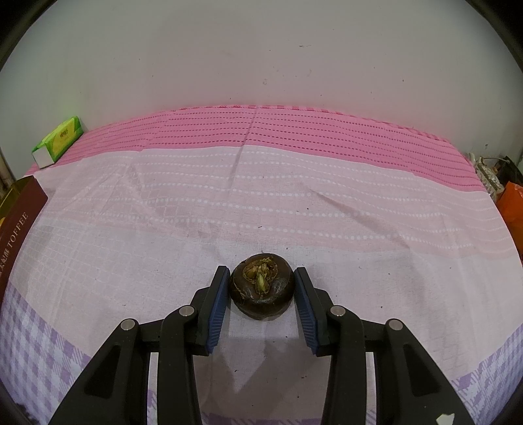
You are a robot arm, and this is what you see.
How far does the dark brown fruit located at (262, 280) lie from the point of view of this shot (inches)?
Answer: 4.0 in.
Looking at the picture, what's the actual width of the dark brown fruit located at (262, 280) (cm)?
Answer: 3.7 cm.
